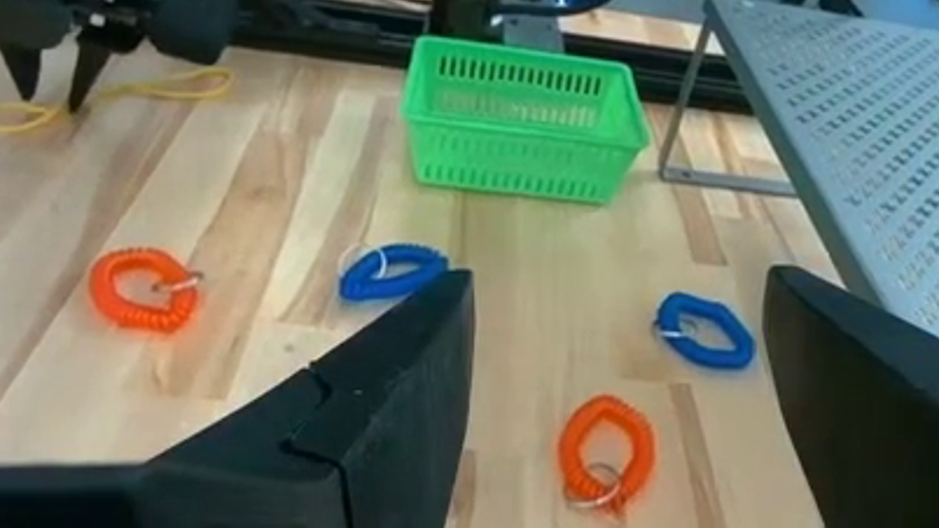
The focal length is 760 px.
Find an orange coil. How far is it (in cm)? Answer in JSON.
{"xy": [150, 260], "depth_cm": 38.1}
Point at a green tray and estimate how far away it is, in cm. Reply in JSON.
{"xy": [550, 153], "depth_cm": 47.1}
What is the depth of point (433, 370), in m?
0.081
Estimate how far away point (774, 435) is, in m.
0.373
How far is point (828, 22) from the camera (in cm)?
48.0
